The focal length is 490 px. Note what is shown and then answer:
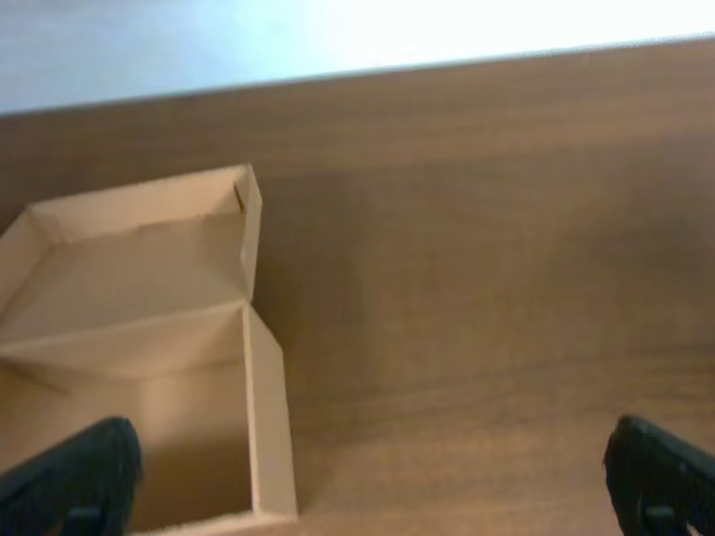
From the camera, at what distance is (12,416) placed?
1.180ft

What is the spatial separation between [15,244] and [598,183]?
1.722 feet

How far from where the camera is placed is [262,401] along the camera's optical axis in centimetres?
32.8

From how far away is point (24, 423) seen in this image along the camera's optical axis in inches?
14.56

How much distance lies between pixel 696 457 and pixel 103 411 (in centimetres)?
44.5

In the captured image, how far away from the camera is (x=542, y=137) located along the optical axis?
0.51 m

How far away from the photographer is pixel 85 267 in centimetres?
41.0

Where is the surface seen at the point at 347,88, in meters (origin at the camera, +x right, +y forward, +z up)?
(-0.011, 0.573, 0.212)

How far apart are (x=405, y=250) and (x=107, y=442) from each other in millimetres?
384

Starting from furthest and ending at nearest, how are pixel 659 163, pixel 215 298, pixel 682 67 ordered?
1. pixel 682 67
2. pixel 659 163
3. pixel 215 298

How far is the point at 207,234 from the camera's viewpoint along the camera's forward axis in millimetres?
421

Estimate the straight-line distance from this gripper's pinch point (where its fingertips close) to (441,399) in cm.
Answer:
30.8

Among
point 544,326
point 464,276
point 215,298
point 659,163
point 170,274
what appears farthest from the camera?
point 659,163

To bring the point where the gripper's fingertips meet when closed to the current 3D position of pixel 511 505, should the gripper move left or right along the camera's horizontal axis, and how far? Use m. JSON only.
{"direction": "right", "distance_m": 0.109}

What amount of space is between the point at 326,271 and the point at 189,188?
14.1 centimetres

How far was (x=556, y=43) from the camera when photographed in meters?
0.56

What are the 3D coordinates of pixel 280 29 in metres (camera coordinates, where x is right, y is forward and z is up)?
(-0.084, 0.536, 0.264)

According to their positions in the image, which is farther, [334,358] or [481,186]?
[481,186]

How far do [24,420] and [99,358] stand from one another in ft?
0.23

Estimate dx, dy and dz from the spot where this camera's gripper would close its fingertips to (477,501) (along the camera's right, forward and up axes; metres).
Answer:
(0.085, 0.254, -0.137)

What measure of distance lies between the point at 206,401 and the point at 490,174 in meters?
0.34

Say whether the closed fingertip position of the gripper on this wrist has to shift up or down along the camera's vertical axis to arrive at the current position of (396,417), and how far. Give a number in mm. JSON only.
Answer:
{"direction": "down", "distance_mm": 85}

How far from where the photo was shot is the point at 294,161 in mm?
528

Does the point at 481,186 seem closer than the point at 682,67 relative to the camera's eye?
Yes

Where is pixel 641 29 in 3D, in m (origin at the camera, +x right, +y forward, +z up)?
(0.331, 0.545, 0.279)

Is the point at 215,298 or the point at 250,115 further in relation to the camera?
the point at 250,115

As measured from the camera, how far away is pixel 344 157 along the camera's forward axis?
1.713 feet
